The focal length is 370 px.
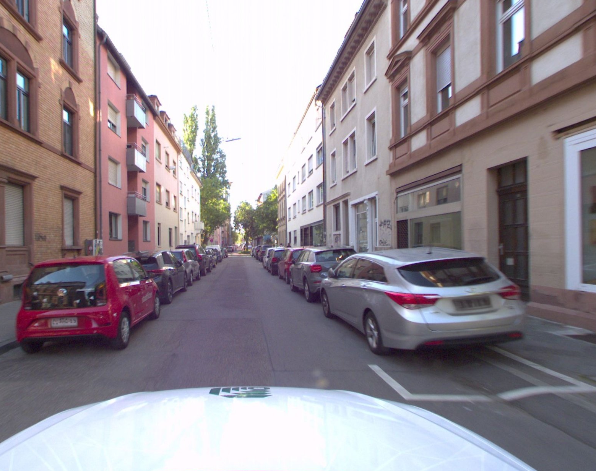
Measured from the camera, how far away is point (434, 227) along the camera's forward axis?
12.3m

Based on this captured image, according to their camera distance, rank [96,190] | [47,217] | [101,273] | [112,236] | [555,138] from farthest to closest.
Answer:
[112,236], [96,190], [47,217], [555,138], [101,273]

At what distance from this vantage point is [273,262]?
20153mm

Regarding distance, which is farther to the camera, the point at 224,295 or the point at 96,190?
the point at 96,190

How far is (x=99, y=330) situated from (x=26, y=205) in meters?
7.63

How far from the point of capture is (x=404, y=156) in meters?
13.4

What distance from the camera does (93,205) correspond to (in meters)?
15.0

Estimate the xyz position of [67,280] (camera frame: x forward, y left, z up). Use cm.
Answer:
(506, 348, -67)

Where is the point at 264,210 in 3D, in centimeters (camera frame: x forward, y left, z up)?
(5990, 591, 395)

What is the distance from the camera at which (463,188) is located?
1014 centimetres

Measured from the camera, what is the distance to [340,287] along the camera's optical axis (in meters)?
7.38

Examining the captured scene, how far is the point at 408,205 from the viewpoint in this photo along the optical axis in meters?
13.5

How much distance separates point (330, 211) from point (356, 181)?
5.20 metres

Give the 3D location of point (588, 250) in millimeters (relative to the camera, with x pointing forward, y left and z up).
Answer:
(7244, -4777, -273)

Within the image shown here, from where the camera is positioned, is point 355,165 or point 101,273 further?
point 355,165

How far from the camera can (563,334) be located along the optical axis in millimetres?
6595

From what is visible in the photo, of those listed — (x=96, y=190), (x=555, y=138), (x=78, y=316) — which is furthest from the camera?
(x=96, y=190)

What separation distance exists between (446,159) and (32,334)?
10499 millimetres

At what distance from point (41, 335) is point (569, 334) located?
8.03 meters

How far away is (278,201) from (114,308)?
48484mm

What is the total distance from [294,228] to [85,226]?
26104 mm

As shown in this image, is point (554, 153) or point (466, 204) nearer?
point (554, 153)

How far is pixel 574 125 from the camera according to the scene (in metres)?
7.21
